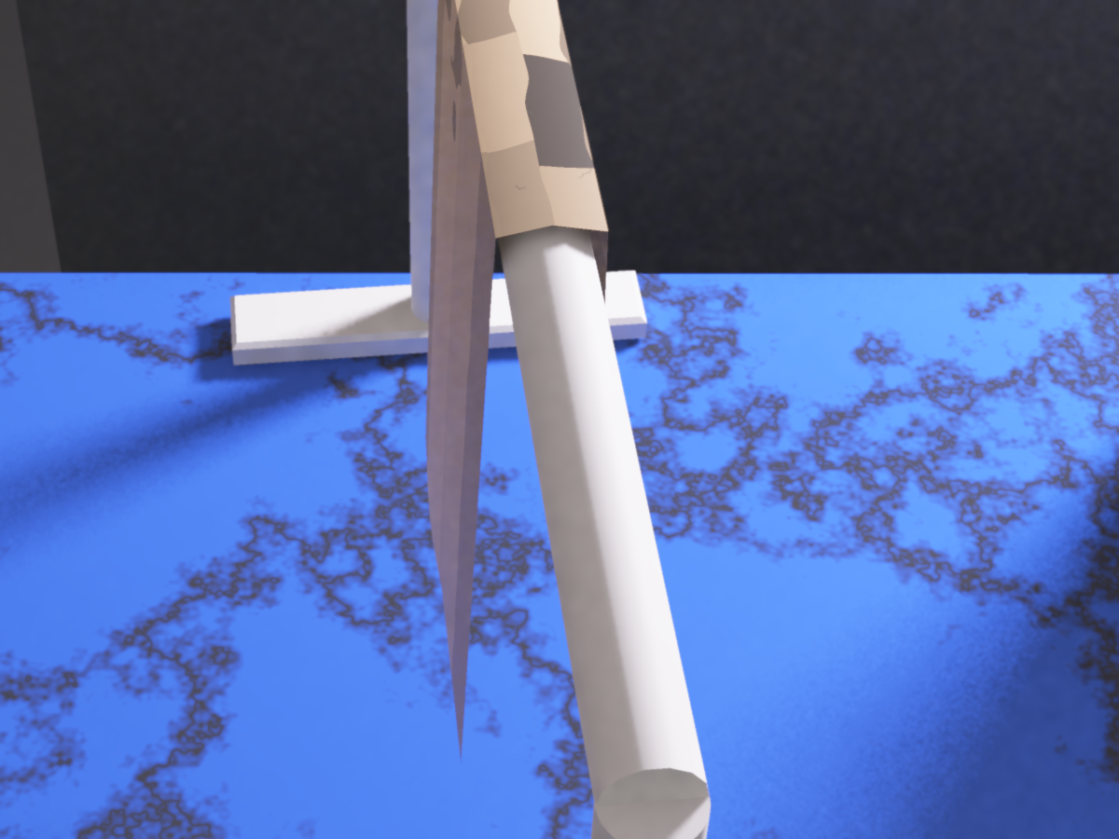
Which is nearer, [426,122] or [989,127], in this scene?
[426,122]

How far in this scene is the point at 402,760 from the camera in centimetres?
73.5

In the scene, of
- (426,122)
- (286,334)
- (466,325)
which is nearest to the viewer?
(466,325)

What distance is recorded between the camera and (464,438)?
574 millimetres

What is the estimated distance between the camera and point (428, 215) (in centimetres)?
82.2

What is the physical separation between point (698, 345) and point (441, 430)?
254 millimetres

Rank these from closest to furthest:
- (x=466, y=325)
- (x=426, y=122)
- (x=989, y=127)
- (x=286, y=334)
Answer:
(x=466, y=325), (x=426, y=122), (x=286, y=334), (x=989, y=127)

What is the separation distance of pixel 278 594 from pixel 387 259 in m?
0.363

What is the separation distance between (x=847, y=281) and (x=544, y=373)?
0.461 m

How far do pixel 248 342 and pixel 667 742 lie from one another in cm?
48.2

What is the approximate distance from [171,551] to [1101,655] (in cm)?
32.9

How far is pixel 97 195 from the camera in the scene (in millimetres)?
1079

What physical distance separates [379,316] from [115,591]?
15.6 centimetres

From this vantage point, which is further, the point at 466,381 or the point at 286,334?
the point at 286,334

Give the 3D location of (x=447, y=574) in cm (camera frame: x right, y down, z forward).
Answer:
(-3.3, 4.5, 64.9)

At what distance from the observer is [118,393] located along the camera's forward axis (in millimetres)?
846

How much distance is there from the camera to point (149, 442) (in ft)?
2.720

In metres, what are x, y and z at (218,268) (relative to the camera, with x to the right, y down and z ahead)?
(-0.170, -0.075, 1.116)

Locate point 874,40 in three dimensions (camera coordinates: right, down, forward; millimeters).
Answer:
(145, -175, 1030)

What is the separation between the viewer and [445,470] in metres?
0.638

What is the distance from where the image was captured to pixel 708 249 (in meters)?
1.119

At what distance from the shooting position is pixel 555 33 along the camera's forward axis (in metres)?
0.539

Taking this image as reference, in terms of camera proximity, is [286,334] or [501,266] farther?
[501,266]
